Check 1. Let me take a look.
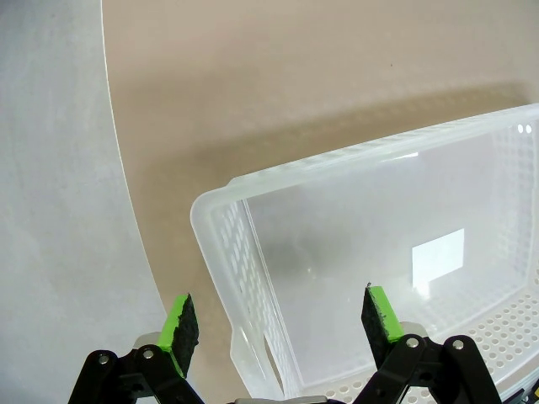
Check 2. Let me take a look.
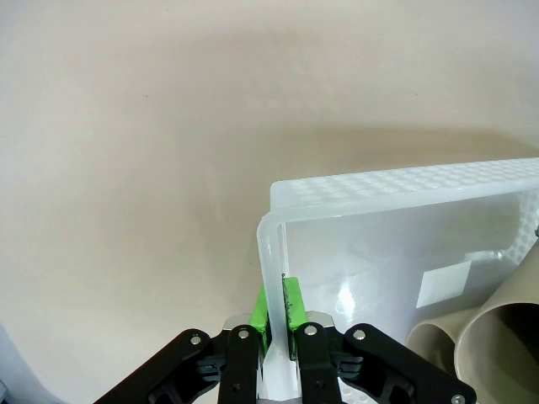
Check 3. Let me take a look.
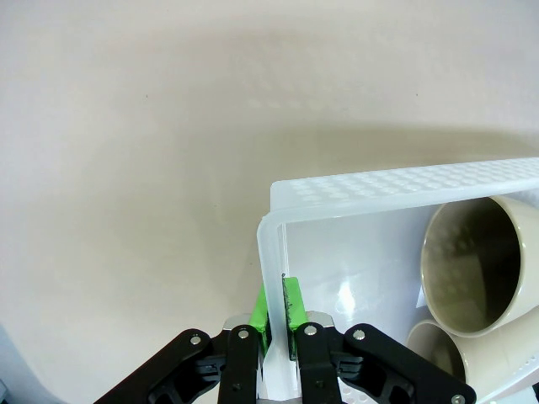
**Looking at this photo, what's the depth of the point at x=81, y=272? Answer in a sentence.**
Its depth is about 25.0 cm.

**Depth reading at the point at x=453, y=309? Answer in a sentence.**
It's 16.8 cm away.

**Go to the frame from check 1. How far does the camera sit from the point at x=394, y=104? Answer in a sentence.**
The point at x=394, y=104 sits about 17.3 cm away.

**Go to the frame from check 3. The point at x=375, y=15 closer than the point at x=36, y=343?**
Yes

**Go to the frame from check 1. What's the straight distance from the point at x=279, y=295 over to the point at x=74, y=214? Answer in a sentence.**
I'd say 109.6 cm.

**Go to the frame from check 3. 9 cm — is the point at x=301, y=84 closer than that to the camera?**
No

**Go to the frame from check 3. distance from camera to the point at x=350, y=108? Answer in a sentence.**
Its depth is about 18.7 cm.

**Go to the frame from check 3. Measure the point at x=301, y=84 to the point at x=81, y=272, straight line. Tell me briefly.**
Just about 25.4 cm.

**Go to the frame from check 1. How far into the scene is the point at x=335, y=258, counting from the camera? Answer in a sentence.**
Its depth is about 19.6 cm.

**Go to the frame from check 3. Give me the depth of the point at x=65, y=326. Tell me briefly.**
Estimated at 28.1 cm.

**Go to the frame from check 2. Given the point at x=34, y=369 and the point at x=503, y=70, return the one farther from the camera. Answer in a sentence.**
It would be the point at x=34, y=369.

